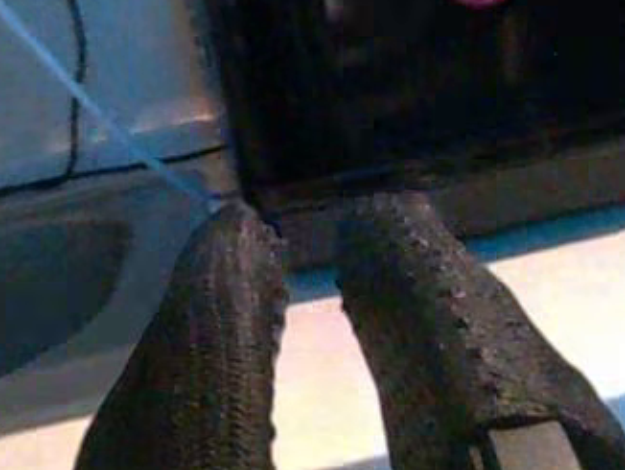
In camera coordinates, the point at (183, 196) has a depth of 56 centimeters.
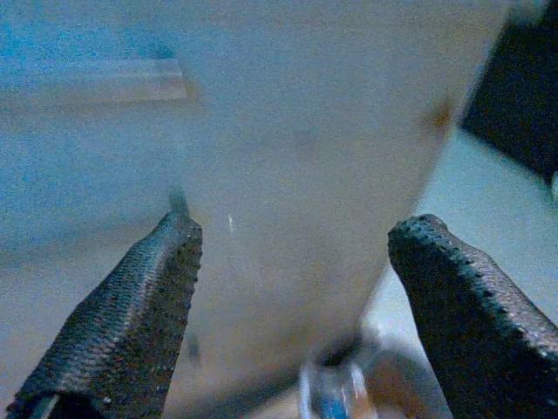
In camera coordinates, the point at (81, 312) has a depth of 6 centimeters.
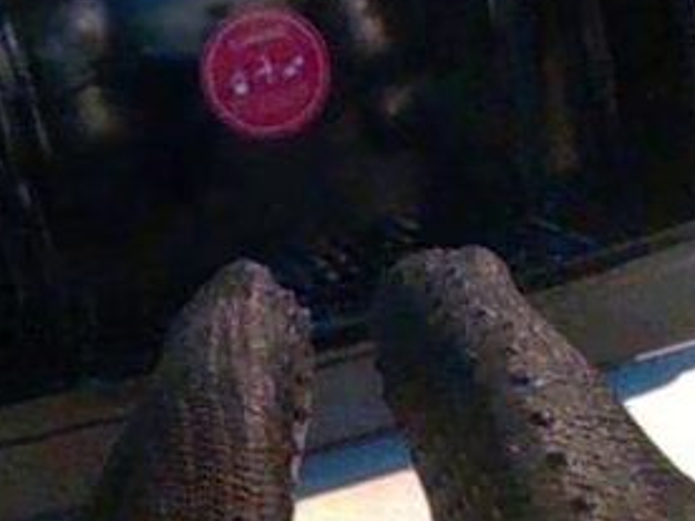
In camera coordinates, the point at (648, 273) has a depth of 31 centimeters.
